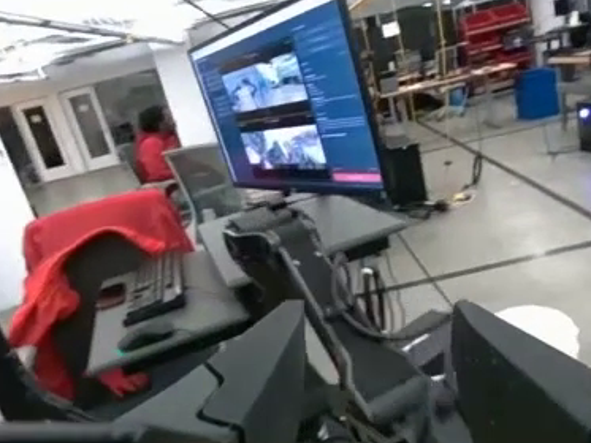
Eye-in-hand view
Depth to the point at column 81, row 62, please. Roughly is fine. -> In this image, the depth of the point at column 81, row 62 is roughly 509 cm.
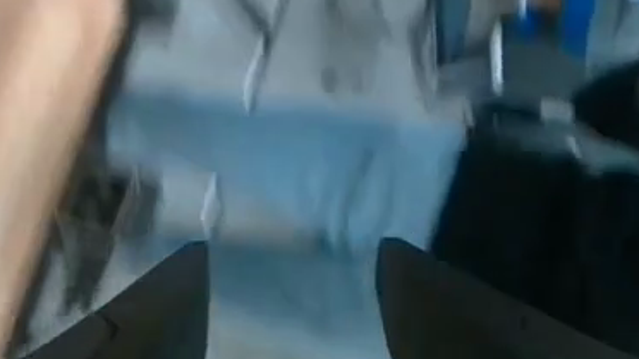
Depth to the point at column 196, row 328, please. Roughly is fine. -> In this image, the depth of the point at column 196, row 328 is roughly 9 cm.
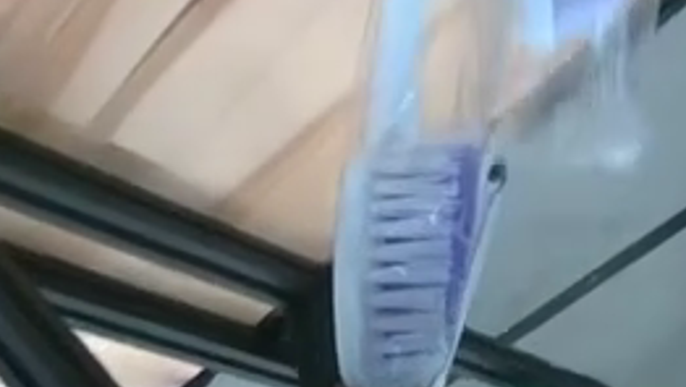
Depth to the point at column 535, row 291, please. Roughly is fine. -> In this image, the depth of the point at column 535, row 291 is roughly 194 cm.
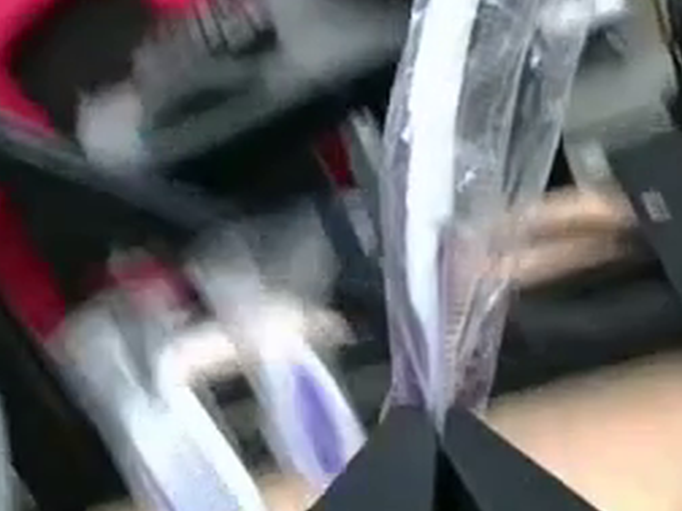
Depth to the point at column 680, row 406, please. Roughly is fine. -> In this image, the depth of the point at column 680, row 406 is roughly 34 cm.
